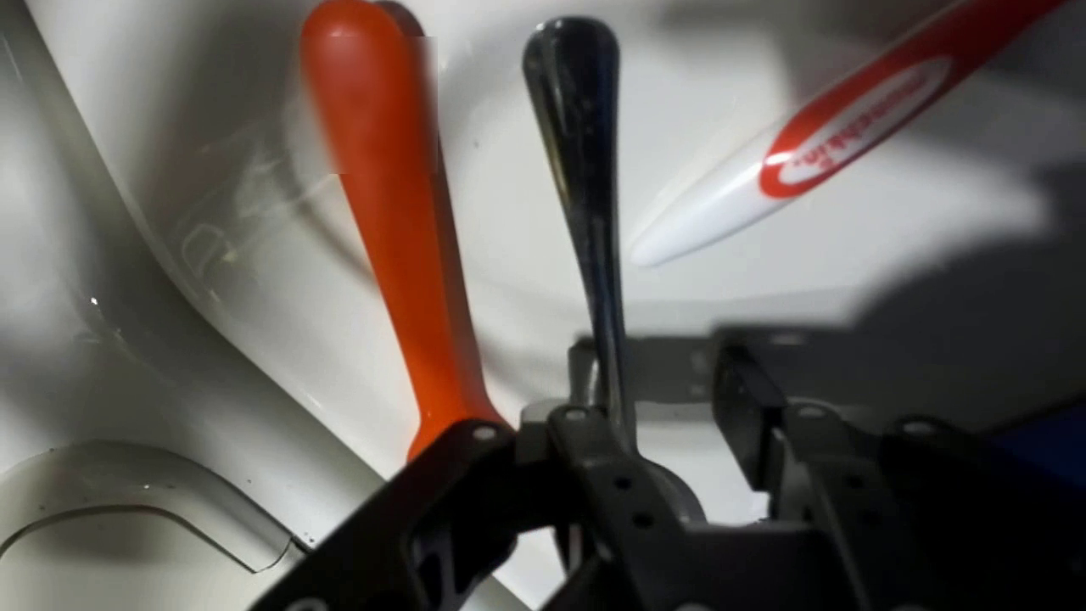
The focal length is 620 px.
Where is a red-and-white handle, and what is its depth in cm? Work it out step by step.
Position in the image: (848, 140)
Endpoints: (822, 91), (864, 153)
Apparent span = √((864 − 822)² + (153 − 91)²) = 75 px
Actual span ≈ 1.5 cm
Distance = focal length × actual span ÷ apparent span = 620 × 1.5 ÷ 75 = 12.4 cm
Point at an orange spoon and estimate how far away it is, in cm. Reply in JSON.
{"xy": [394, 213], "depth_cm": 14.6}
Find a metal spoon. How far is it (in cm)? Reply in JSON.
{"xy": [581, 137], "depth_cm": 13.6}
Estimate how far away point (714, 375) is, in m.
0.174
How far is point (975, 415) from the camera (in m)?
0.177
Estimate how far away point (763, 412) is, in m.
0.138
